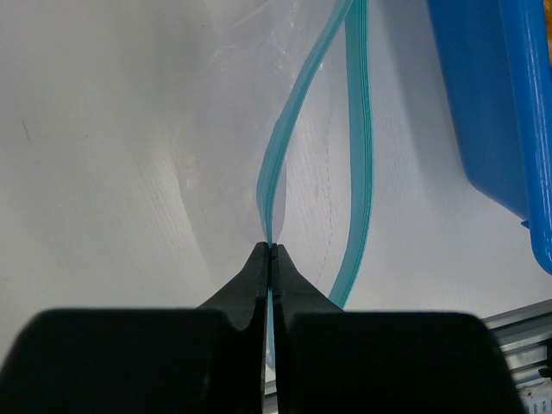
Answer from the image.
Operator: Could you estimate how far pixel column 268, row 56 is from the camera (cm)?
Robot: Around 27.1 centimeters
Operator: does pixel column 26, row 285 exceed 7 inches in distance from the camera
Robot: Yes
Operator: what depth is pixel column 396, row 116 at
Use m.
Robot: Around 0.293 meters
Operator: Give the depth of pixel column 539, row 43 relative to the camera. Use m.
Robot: Around 0.166 meters
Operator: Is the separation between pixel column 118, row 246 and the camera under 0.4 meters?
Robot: Yes
